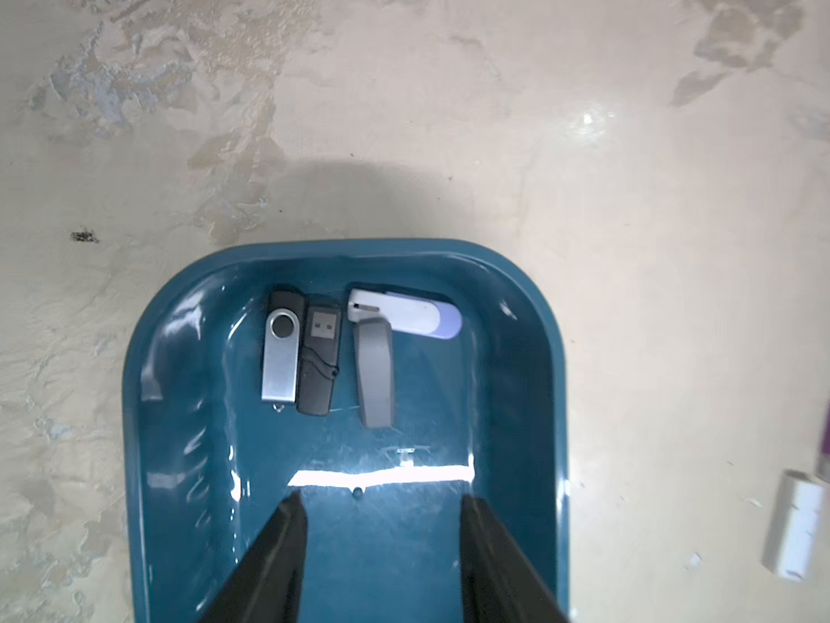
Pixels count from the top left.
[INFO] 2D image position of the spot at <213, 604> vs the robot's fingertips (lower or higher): lower
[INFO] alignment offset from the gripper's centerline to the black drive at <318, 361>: 3.6 centimetres to the left; 2.3 centimetres down
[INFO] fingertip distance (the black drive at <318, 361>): 10.6 centimetres
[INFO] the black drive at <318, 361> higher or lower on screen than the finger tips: higher
